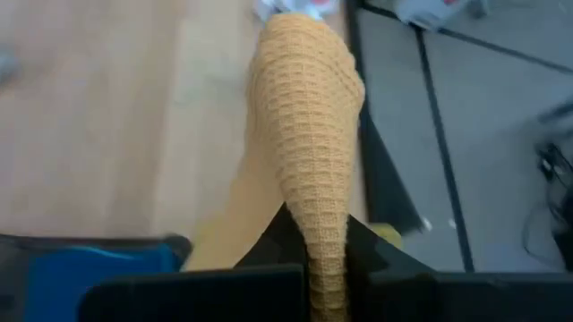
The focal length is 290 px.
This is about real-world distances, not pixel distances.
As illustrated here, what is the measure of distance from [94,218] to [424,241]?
5.005 ft

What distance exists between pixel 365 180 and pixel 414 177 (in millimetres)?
1295

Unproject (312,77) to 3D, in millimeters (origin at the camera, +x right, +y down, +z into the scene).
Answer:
(8, -27, 89)

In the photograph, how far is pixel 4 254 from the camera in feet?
0.97

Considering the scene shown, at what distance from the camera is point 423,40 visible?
2.06 m

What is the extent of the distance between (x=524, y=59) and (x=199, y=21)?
293.1 cm

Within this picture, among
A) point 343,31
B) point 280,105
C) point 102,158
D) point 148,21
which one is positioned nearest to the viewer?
point 280,105

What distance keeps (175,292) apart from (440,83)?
7.447 feet

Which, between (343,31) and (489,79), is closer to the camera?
(343,31)

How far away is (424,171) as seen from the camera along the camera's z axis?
165.5cm

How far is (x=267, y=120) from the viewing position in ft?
0.30

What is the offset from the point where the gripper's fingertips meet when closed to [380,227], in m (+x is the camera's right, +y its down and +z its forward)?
(0.116, 0.067, 0.281)

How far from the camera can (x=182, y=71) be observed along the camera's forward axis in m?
0.43

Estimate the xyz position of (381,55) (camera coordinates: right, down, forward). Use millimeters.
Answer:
(613, -707, 1873)

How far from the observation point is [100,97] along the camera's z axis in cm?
38.1

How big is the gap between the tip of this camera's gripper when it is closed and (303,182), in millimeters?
32

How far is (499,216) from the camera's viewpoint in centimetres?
172.0

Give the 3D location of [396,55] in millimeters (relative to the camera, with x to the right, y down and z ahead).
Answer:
(725, -726, 1921)

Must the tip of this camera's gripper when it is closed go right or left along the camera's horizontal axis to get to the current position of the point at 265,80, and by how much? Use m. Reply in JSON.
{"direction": "left", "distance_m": 0.018}

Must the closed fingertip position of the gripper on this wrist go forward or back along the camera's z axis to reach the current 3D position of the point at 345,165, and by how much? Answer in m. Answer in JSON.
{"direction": "back", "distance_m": 0.024}

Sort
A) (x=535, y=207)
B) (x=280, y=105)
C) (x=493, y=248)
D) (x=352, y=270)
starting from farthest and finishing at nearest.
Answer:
(x=535, y=207) > (x=493, y=248) > (x=280, y=105) > (x=352, y=270)

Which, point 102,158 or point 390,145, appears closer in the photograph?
point 102,158

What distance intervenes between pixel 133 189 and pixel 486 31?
2.94 metres

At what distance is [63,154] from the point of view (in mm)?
345

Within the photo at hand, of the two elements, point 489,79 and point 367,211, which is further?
point 489,79

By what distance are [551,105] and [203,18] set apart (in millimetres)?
2865

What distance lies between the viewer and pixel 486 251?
160.1 centimetres
